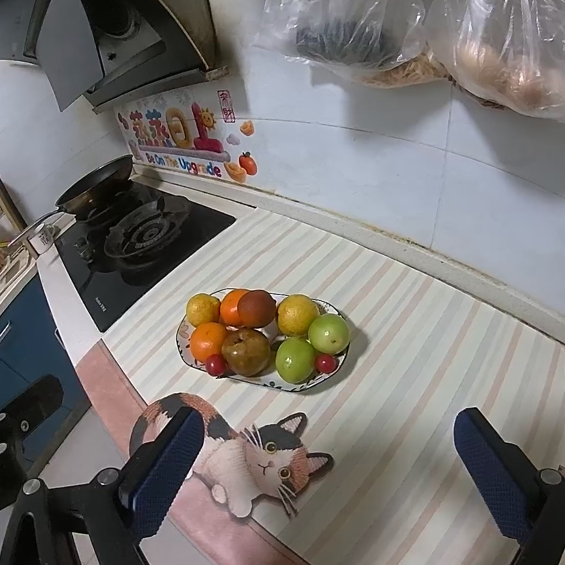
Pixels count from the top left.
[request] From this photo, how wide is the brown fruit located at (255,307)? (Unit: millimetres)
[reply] About 55 mm, judging by the image.
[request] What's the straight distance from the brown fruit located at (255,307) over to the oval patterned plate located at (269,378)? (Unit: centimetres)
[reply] That's roughly 10.0 cm.
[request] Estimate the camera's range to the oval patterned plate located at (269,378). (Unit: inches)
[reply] The oval patterned plate located at (269,378) sits about 16.8 in away.
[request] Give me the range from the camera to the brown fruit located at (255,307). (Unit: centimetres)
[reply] I'd estimate 41.9 cm.
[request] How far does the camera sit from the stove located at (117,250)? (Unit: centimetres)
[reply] The stove located at (117,250) sits about 63.6 cm away.
